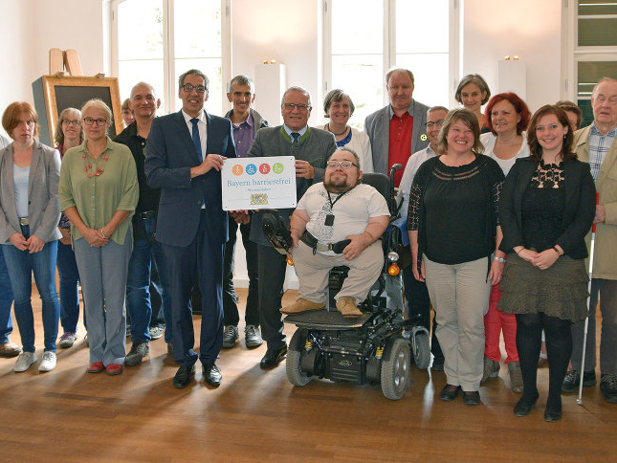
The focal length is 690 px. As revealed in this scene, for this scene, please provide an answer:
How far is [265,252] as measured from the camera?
431 cm

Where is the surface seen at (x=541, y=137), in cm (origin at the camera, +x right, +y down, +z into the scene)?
(115, -46, 334)

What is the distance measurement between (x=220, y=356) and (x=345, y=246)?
4.83 feet

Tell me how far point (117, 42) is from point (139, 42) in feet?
0.86

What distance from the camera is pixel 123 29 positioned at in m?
8.52

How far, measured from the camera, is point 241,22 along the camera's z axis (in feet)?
26.2

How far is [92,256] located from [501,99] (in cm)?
261

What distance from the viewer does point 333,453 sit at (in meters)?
3.13

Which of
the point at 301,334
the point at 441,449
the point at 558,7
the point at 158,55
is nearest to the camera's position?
the point at 441,449

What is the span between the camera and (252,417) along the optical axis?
3.59m

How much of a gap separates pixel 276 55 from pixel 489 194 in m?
4.89

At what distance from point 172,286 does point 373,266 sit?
3.89 ft

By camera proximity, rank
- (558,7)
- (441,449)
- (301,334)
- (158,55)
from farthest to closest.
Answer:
(158,55) > (558,7) > (301,334) > (441,449)

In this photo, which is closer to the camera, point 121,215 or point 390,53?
point 121,215

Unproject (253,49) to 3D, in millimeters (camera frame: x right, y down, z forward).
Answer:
(-623, -2088, 7936)

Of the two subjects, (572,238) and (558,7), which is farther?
(558,7)

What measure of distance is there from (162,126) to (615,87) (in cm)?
253

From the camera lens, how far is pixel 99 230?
422 centimetres

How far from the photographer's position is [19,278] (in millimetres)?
4601

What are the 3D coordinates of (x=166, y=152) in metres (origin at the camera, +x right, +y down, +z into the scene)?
(-0.83, -0.46, 4.07)

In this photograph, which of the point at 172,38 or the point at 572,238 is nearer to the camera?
the point at 572,238

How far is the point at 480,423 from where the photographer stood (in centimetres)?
343

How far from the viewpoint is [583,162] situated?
11.6 ft
